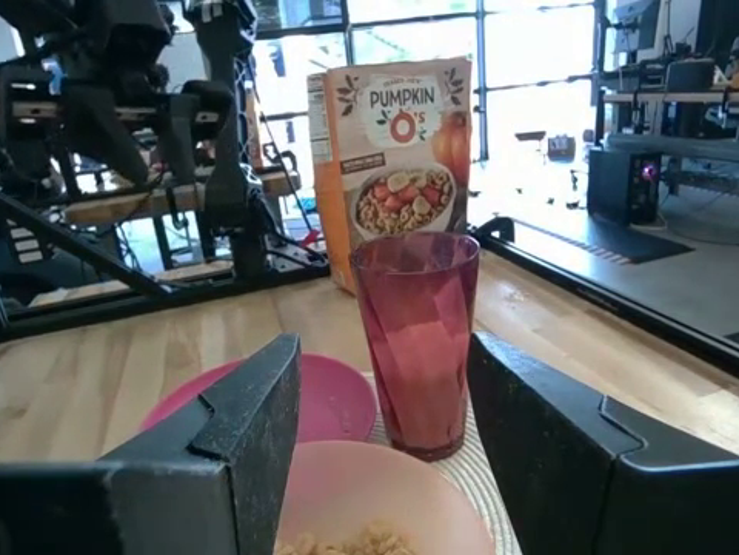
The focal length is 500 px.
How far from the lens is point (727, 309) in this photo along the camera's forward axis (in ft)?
7.55

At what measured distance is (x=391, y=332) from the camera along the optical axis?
33.8 cm

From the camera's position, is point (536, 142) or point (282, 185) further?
point (536, 142)

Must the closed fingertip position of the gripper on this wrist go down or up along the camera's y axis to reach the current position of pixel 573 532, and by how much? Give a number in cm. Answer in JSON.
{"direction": "down", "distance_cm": 1.8}

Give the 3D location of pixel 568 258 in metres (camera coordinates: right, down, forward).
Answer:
(1.191, -0.116, 3.069)

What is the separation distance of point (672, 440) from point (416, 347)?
0.27 m

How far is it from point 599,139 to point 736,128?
0.95 m

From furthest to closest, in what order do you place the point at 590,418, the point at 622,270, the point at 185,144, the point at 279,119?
the point at 279,119, the point at 622,270, the point at 185,144, the point at 590,418

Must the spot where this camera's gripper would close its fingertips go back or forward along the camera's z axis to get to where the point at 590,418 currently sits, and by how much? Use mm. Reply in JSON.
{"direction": "back", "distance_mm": 38}

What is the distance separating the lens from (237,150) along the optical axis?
2.200ft

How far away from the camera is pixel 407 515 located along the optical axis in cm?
28.6

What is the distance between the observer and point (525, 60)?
483.0 centimetres

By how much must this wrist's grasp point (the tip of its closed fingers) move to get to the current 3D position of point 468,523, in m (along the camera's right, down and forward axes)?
(0.042, 0.101, 0.138)

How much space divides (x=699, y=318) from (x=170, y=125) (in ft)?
8.09

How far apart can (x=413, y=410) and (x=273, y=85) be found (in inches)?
189.27

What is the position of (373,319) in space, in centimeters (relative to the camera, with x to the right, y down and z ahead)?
(0.2, 2.9, 34.4)

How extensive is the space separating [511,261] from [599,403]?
2.324ft

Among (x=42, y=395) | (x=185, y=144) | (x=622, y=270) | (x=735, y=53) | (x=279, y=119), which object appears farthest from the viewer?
(x=279, y=119)

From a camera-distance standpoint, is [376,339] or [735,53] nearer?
[376,339]

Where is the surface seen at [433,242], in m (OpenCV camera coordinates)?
(0.048, -0.026, 0.385)

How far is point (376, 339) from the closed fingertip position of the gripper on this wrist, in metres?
0.24

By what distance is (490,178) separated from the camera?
509.5cm

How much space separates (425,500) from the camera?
0.28m

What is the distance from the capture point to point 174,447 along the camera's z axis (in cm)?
6.0

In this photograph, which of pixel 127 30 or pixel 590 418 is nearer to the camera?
pixel 590 418

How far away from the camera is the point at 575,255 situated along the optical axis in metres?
3.11

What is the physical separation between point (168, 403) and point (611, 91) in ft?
13.37
